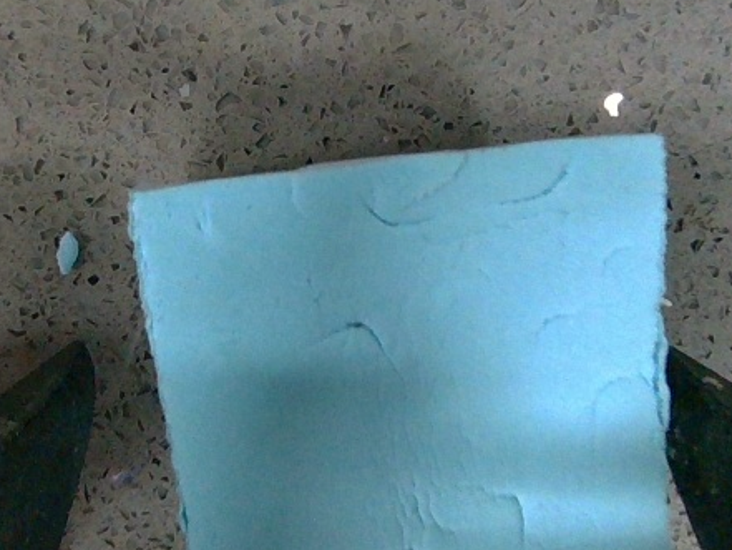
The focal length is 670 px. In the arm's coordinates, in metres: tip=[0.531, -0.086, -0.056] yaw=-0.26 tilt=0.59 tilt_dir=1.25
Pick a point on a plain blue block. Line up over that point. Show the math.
Plain blue block: at (410, 348)
Spot straight below the gripper: (371, 369)
Gap right in the image ≈ -0.001 m
Gap up in the image ≈ 0.006 m
Image right, in the arm's axes = (cos(yaw), sin(yaw)) = (cos(-0.26), sin(-0.26)) = (0.966, -0.257)
Image up, in the arm's axes = (-sin(yaw), cos(yaw)) = (0.257, 0.966)
Move = gap right × image right + gap up × image up = -0.001 × (0.966, -0.257) + 0.006 × (0.257, 0.966) = (0.001, 0.006) m
Target = tip + move = (0.531, -0.086) + (0.001, 0.006) = (0.532, -0.080) m
Length of the move = √(0.001² + 0.006²) = 0.006 m
Lined up to begin with (within 0.02 m)? 0.006 < 0.02, so yes
